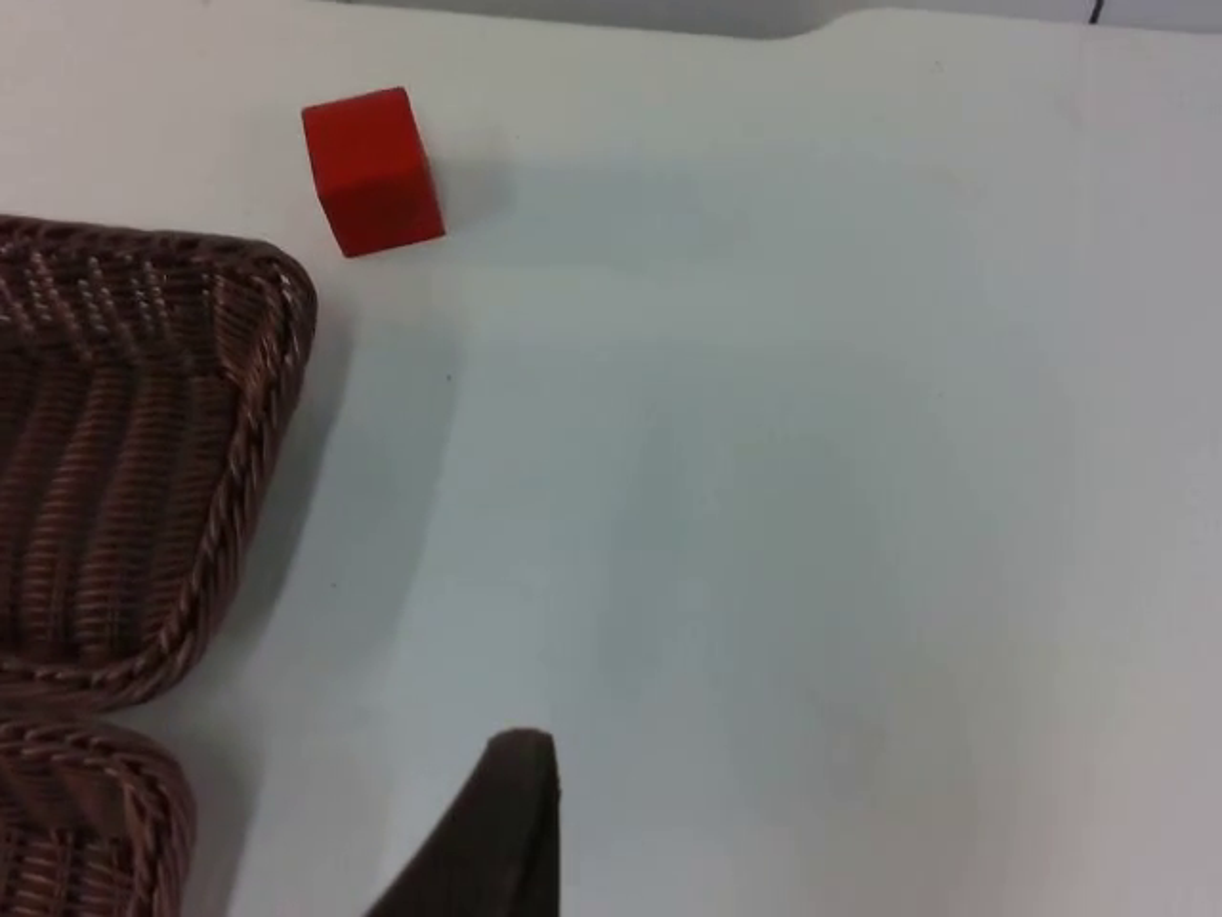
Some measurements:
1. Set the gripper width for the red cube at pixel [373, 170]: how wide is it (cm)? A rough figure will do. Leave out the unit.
5
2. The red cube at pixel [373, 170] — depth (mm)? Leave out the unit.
510
